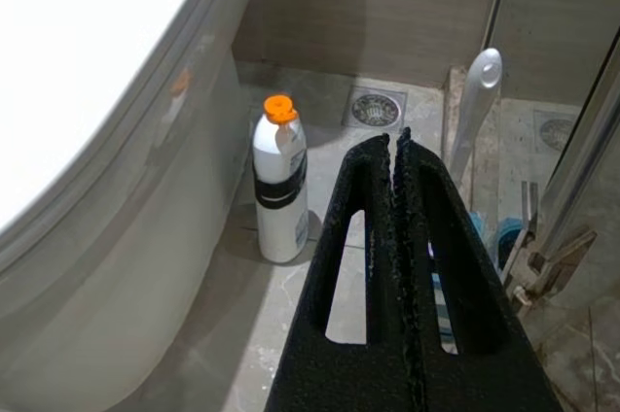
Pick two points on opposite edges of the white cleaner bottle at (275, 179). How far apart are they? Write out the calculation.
True size ≈ 5.8 cm
Opposite edges: (253, 180), (306, 178)
Apparent size = √((306 − 253)² + (180 − 178)²) = 53 px
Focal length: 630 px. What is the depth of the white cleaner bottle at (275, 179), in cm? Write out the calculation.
Distance from the camera = focal length × true size / apparent size = 630 × 5.8 / 53 = 68.9 cm
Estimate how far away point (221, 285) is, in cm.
78.8
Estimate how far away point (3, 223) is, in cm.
34.5
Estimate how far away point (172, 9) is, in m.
0.457
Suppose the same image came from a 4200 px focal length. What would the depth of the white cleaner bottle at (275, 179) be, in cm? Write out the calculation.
Distance from the camera = focal length × true size / apparent size = 4200 × 5.8 / 53 = 459.6 cm
